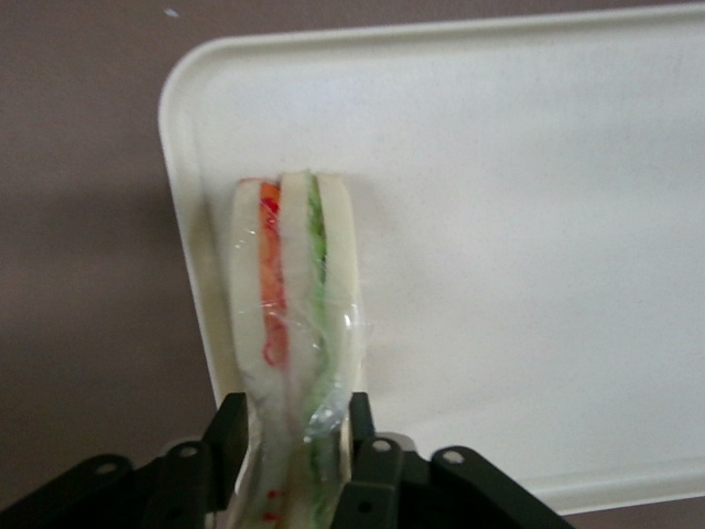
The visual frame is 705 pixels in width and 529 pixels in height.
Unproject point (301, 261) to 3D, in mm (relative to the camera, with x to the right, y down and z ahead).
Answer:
(-18, -3, 143)

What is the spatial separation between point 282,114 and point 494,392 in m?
0.181

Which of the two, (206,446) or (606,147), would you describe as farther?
(606,147)

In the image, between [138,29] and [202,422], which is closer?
[138,29]

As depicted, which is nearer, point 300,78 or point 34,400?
point 300,78

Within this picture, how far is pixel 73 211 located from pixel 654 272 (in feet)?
0.948

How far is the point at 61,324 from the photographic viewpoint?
0.208 m

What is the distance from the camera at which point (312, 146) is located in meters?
0.191

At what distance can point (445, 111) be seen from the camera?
19.2 centimetres

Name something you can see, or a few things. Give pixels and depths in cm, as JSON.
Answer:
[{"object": "sandwich", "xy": [292, 299], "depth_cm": 14.0}, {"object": "tray", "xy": [529, 220], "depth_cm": 20.9}]

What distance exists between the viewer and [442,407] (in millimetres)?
236

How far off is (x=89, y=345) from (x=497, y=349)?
0.209 m

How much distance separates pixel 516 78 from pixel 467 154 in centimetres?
3.9

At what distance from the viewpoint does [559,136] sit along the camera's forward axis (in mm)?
199

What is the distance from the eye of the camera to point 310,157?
0.632 feet

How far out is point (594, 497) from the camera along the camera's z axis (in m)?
0.262

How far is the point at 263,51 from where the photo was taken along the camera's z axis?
0.180 meters

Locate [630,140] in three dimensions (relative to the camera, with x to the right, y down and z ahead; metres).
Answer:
(0.131, -0.062, 0.202)
